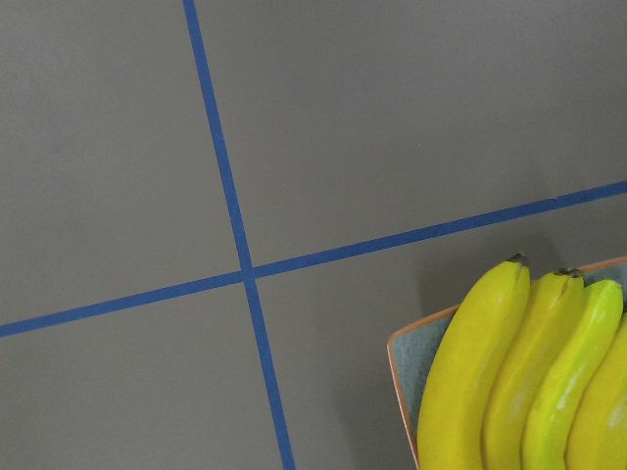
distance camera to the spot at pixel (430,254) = 39.1 centimeters
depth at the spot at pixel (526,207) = 39.0 centimeters
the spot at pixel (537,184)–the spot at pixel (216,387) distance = 32.7 centimeters
